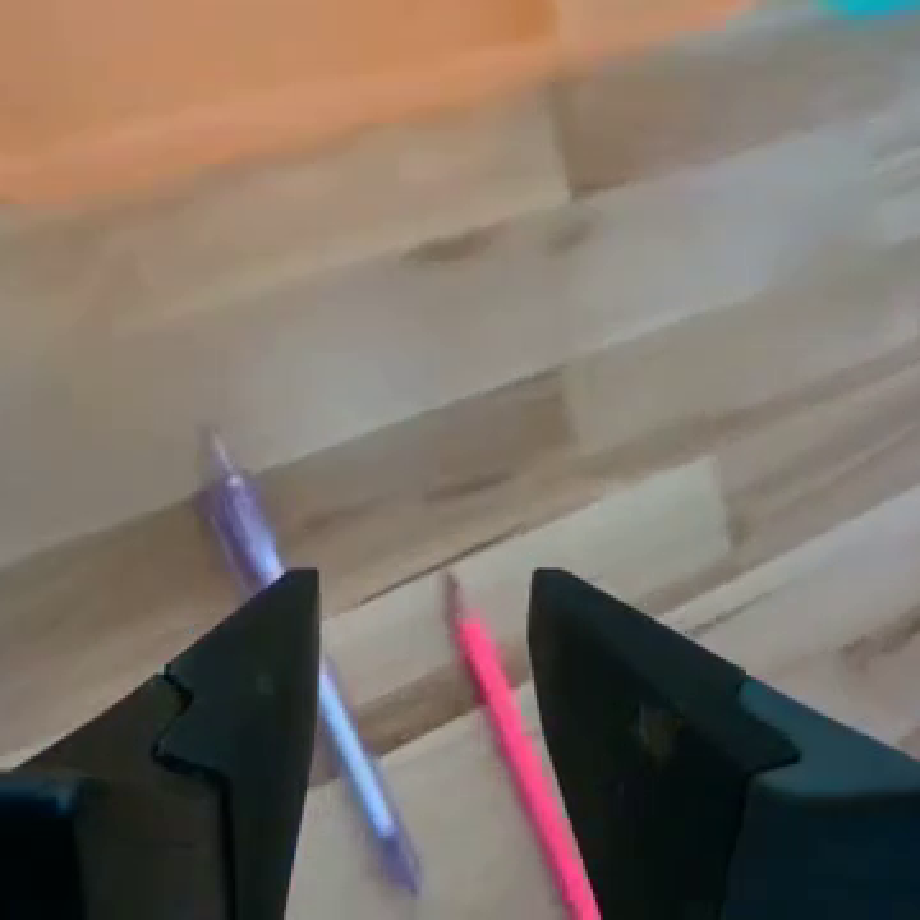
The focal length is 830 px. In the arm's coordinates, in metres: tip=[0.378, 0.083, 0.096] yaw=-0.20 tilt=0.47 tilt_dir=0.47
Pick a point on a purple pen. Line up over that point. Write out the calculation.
Purple pen: at (244, 530)
Going straight down, the gripper lands at: (243, 514)
Error right in the picture ≈ 0.000 m
Error up in the picture ≈ -0.004 m
Picture right, in the arm's axes = (cos(yaw), sin(yaw)) = (cos(-0.20), sin(-0.20)) = (0.980, -0.199)
Picture up, in the arm's axes = (-sin(yaw), cos(yaw)) = (0.199, 0.980)
Move = error right · picture right + error up · picture up = 0.000 · (0.980, -0.199) + (-0.004) · (0.199, 0.980) = (-0.001, -0.004) m
New position = tip + move = (0.378, 0.083) + (-0.001, -0.004) = (0.377, 0.079) m
Length of the move = √((-0.001)² + (-0.004)²) = 0.004 m
Lined up before moving (within 0.02 m)? 0.004 < 0.02, so yes
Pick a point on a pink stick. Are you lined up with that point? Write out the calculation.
Pink stick: at (512, 742)
Going straight down, the gripper lands at: (243, 514)
Error right in the picture ≈ 0.080 m
Error up in the picture ≈ -0.072 m
Picture right, in the arm's axes = (cos(yaw), sin(yaw)) = (cos(-0.20), sin(-0.20)) = (0.980, -0.199)
Picture up, in the arm's axes = (-sin(yaw), cos(yaw)) = (0.199, 0.980)
Move = error right · picture right + error up · picture up = 0.080 · (0.980, -0.199) + (-0.072) · (0.199, 0.980) = (0.064, -0.086) m
New position = tip + move = (0.378, 0.083) + (0.064, -0.086) = (0.442, -0.003) m
Length of the move = √(0.064² + (-0.086)²) = 0.107 m
Lined up (within 0.02 m)? 0.107 ≥ 0.02, so no
